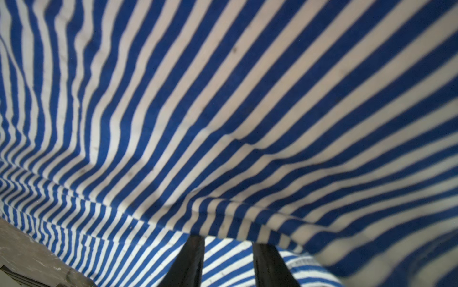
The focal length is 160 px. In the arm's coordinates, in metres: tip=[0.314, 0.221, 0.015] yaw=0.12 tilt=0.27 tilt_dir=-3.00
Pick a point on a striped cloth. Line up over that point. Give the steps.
Striped cloth: pixel (240, 121)
Spot straight below the gripper: (229, 234)
Gap right in the image ≈ 0.002 m
Gap up in the image ≈ 0.061 m
Image right, in the arm's axes = (cos(yaw), sin(yaw)) = (cos(0.12), sin(0.12)) = (0.993, 0.120)
Image up, in the arm's axes = (-sin(yaw), cos(yaw)) = (-0.120, 0.993)
Move = gap right × image right + gap up × image up = 0.002 × (0.993, 0.120) + 0.061 × (-0.120, 0.993) = (-0.005, 0.061) m
Target = tip + move = (0.314, 0.221) + (-0.005, 0.061) = (0.309, 0.282) m
Length of the move = √((-0.005)² + 0.061²) = 0.061 m
Lined up already (within 0.02 m)? 0.061 ≥ 0.02, so no
